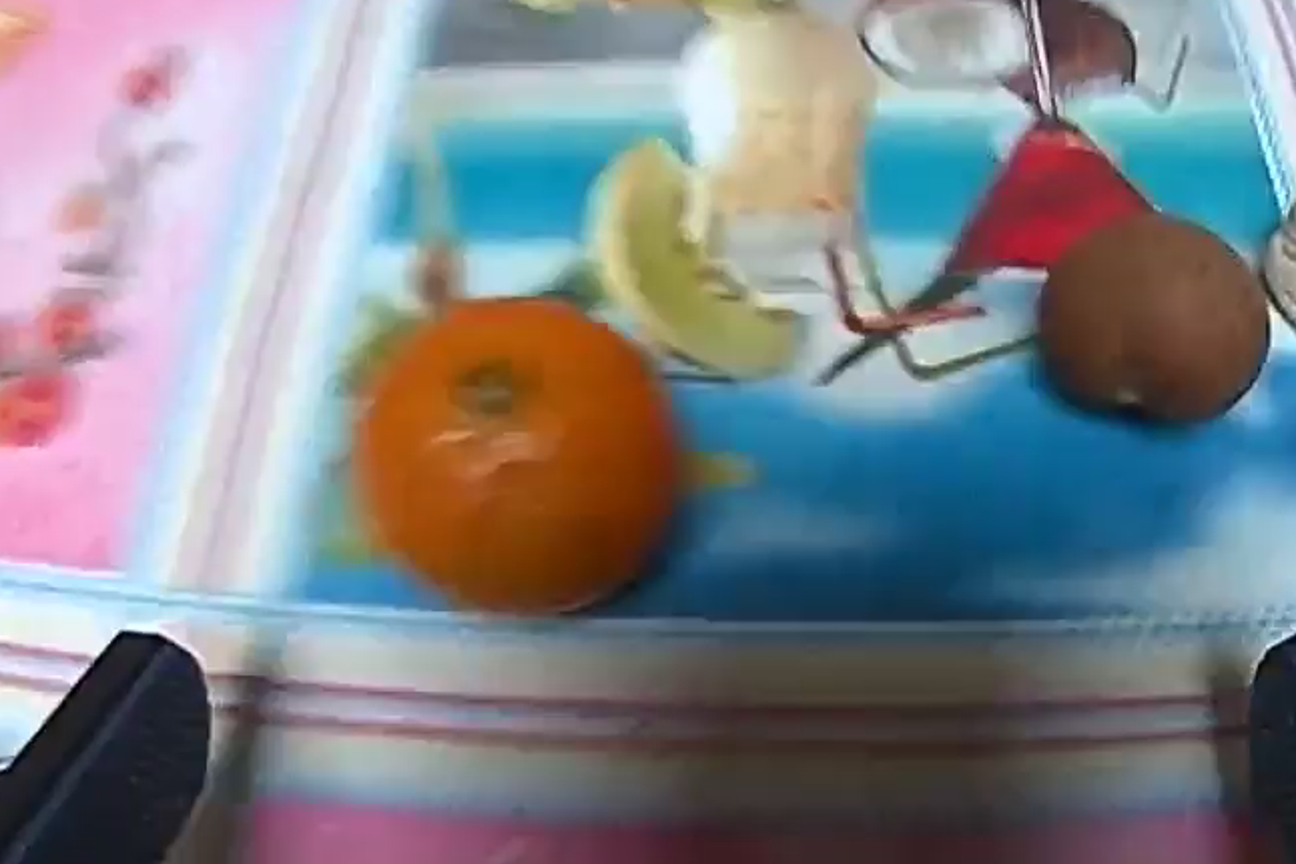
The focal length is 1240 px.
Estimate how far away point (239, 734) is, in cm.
11.4
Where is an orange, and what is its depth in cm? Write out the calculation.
Pixel: (518, 456)
Edges: (354, 457), (681, 457)
Size in pixels = 681 - 354 = 327 px
Real size ≈ 3.1 cm
Depth = focal length × real size / size in pixels = 1240 × 3.1 / 327 = 11.8 cm
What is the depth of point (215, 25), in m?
0.178
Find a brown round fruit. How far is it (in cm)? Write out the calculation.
Pixel: (1154, 319)
Edges: (1139, 416), (1171, 216)
Size in pixels = √((1171 - 1139)² + (416 - 216)²) = 203 px
Real size ≈ 2.1 cm
Depth = focal length × real size / size in pixels = 1240 × 2.1 / 203 = 12.8 cm
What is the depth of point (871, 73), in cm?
16.6
